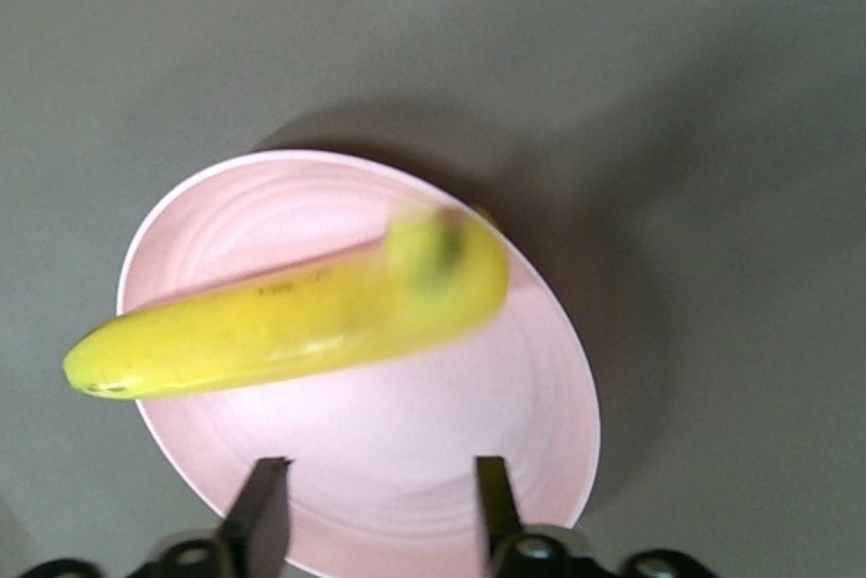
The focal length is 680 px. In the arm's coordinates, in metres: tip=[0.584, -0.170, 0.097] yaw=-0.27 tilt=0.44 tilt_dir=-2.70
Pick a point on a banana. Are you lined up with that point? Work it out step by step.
Banana: pixel (403, 294)
Spot straight below the gripper: (483, 304)
Offset right in the image ≈ -0.013 m
Offset up in the image ≈ 0.025 m
Image right, in the arm's axes = (cos(yaw), sin(yaw)) = (cos(-0.27), sin(-0.27)) = (0.964, -0.267)
Image up, in the arm's axes = (-sin(yaw), cos(yaw)) = (0.267, 0.964)
Move = offset right · image right + offset up · image up = -0.013 · (0.964, -0.267) + 0.025 · (0.267, 0.964) = (-0.006, 0.028) m
Goal = tip + move = (0.584, -0.170) + (-0.006, 0.028) = (0.578, -0.142) m
Distance to move = √((-0.006)² + 0.028²) = 0.029 m
Lined up (within 0.02 m)? 0.029 ≥ 0.02, so no
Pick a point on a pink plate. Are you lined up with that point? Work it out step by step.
Pink plate: pixel (382, 438)
Spot straight below the gripper: (483, 304)
Offset right in the image ≈ -0.041 m
Offset up in the image ≈ -0.066 m
Image right, in the arm's axes = (cos(yaw), sin(yaw)) = (cos(-0.27), sin(-0.27)) = (0.964, -0.267)
Image up, in the arm's axes = (-sin(yaw), cos(yaw)) = (0.267, 0.964)
Move = offset right · image right + offset up · image up = -0.041 · (0.964, -0.267) + (-0.066) · (0.267, 0.964) = (-0.057, -0.053) m
Goal = tip + move = (0.584, -0.170) + (-0.057, -0.053) = (0.527, -0.223) m
Distance to move = √((-0.057)² + (-0.053)²) = 0.078 m
Lined up (within 0.02 m)? 0.078 ≥ 0.02, so no
